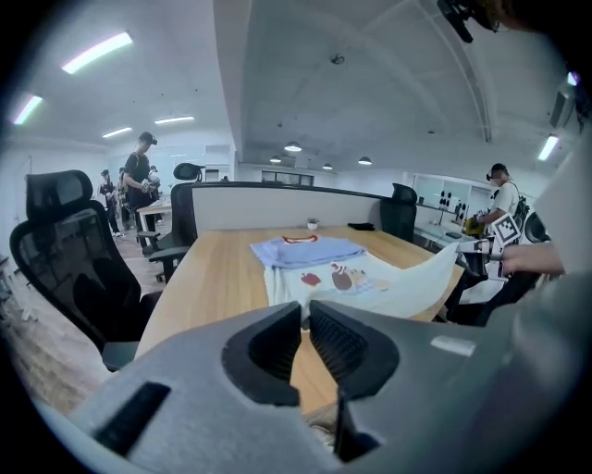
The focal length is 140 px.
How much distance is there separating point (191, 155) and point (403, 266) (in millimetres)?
5583

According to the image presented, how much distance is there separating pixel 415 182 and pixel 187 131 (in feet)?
27.469

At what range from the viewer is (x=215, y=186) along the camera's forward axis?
65.1 cm

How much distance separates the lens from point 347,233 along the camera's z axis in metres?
0.858

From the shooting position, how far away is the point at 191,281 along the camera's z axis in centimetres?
32.5

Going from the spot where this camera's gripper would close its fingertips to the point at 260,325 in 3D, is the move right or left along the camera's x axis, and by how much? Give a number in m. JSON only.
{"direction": "left", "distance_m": 0.031}

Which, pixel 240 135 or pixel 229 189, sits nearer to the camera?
pixel 229 189

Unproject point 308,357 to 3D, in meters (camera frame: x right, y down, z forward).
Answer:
(0.013, 0.207, 0.191)

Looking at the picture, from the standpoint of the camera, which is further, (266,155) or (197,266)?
(266,155)

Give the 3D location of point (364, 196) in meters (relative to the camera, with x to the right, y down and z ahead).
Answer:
(0.517, -0.308, 1.056)

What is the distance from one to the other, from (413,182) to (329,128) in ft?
12.830

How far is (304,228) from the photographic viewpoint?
896 millimetres

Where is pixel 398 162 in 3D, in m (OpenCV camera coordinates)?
(3.883, -2.892, 4.580)

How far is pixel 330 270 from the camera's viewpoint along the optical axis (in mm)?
440

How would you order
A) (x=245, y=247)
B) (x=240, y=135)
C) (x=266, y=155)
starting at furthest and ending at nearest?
(x=266, y=155) → (x=240, y=135) → (x=245, y=247)

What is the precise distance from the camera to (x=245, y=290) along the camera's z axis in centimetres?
33.5

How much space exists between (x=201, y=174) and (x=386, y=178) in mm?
6345

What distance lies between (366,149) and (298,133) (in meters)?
2.941

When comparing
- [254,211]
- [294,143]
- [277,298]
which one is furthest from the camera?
[294,143]

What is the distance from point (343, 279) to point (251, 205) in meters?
0.620

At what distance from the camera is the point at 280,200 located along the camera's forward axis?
0.814m

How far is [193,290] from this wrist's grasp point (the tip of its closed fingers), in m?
0.354

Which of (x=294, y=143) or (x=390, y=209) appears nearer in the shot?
(x=390, y=209)

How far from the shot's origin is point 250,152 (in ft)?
17.913

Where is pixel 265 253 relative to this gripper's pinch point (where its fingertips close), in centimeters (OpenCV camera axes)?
(-13.6, 1.4, 39.4)

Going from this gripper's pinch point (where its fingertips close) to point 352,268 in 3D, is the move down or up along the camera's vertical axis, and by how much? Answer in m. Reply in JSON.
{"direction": "down", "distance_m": 0.062}

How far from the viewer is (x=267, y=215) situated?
0.817 meters
